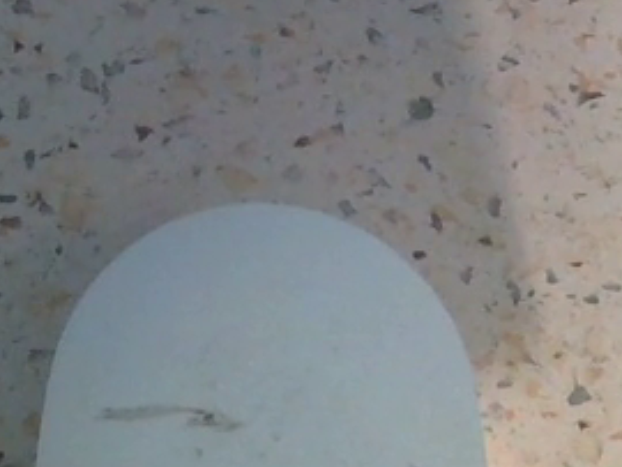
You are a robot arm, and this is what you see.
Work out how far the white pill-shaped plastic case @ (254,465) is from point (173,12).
2.7 inches
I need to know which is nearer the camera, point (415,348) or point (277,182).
point (415,348)
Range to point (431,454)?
3.1 inches
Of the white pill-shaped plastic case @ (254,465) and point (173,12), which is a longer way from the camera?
point (173,12)
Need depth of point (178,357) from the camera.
3.0 inches
